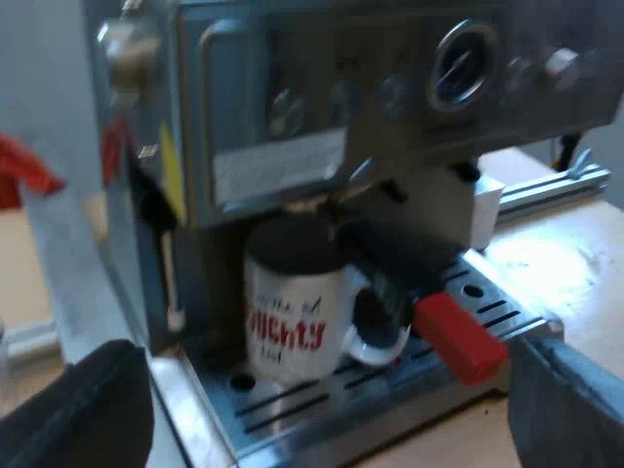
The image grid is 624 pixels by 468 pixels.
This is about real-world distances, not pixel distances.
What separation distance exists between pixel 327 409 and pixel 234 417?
63 mm

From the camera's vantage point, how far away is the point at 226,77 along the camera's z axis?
0.813 ft

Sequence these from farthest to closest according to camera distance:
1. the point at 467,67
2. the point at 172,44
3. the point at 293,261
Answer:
the point at 293,261
the point at 467,67
the point at 172,44

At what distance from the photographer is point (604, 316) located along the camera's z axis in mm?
586

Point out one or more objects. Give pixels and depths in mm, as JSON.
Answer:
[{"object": "espresso machine", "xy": [322, 106], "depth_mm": 279}, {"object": "slotted drip tray", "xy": [322, 409], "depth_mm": 406}, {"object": "holder", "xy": [390, 259], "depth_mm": 313}, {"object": "mug", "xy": [288, 312], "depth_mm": 389}, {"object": "round gauge", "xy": [463, 66], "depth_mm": 312}, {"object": "pale plate", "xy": [278, 166], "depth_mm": 284}]

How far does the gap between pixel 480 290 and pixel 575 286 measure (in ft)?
0.54

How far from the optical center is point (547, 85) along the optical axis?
35.2 centimetres

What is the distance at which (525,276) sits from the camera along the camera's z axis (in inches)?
24.96

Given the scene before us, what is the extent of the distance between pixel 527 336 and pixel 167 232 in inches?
11.48

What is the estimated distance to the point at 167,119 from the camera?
26.7 cm

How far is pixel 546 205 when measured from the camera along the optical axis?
2.474 ft

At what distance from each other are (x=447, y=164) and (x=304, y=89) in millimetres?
113

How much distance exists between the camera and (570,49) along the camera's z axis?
1.130 feet

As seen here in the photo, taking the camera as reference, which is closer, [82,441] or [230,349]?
[82,441]

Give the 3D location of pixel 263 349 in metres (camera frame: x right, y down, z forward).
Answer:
(-0.040, 0.071, 0.416)

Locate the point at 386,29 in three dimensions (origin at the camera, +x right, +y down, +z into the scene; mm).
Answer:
(31, -101, 275)

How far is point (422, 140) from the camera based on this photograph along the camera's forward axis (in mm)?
324

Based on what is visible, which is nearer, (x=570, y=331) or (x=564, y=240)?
(x=570, y=331)
